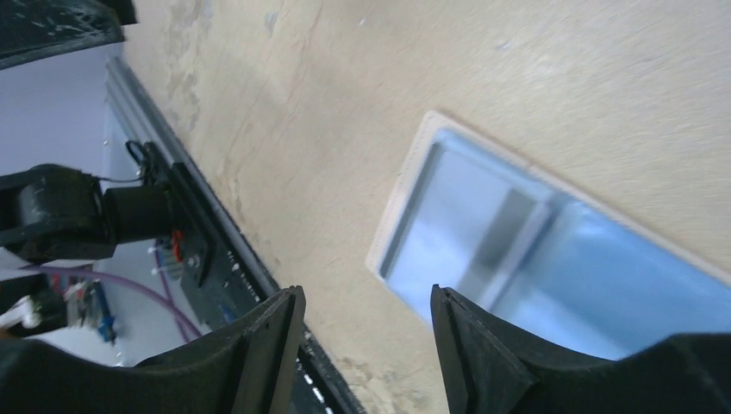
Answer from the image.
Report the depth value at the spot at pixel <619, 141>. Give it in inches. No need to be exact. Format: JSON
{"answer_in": 6}

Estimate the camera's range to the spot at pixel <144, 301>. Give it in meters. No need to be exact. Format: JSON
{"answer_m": 0.58}

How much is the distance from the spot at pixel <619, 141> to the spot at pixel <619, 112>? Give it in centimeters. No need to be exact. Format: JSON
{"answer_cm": 1}

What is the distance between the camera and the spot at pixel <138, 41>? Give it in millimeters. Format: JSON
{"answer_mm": 483}

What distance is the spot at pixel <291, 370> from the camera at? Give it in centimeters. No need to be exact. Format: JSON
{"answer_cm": 12}

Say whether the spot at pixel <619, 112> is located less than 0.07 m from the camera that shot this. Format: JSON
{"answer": false}

